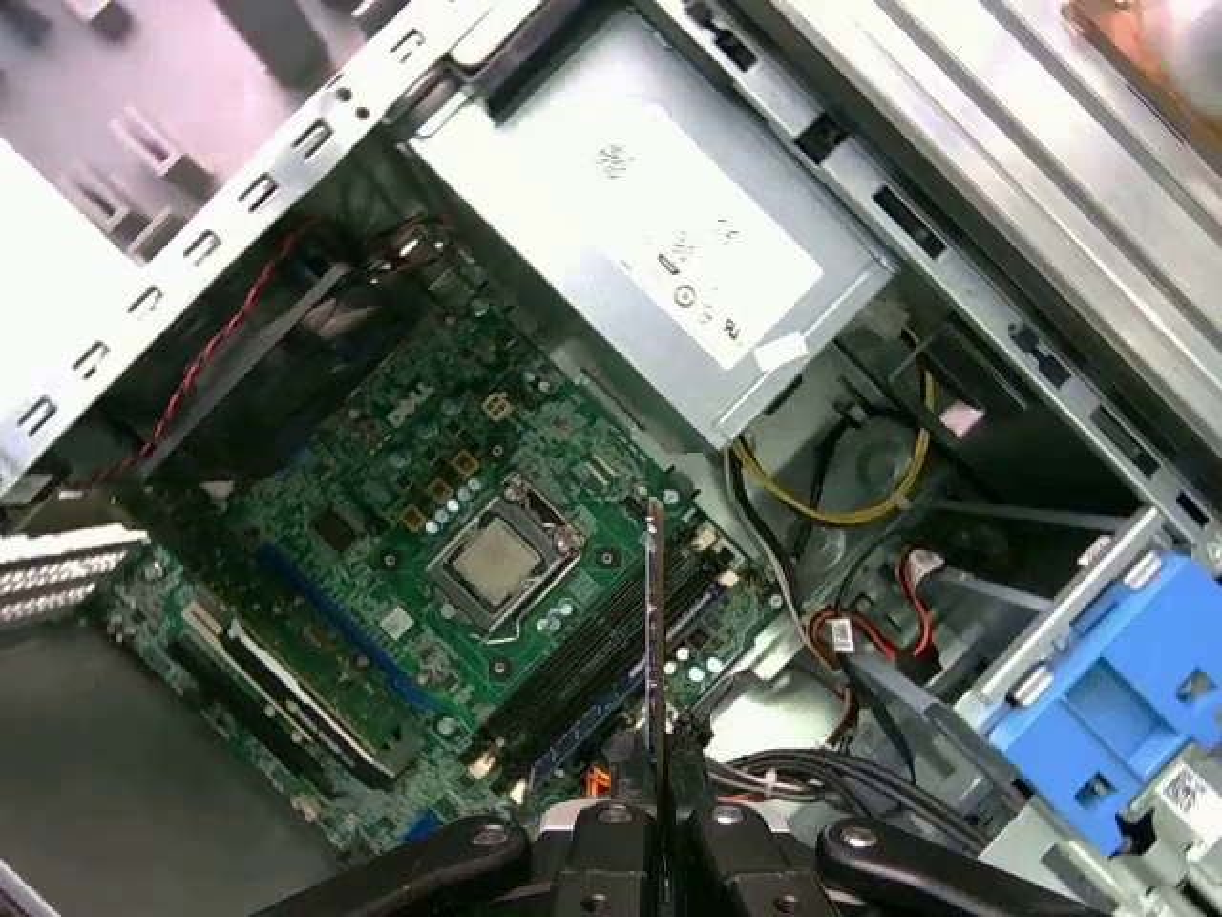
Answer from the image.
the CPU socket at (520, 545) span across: 66 millimeters
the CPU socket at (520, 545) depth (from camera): 364 millimeters
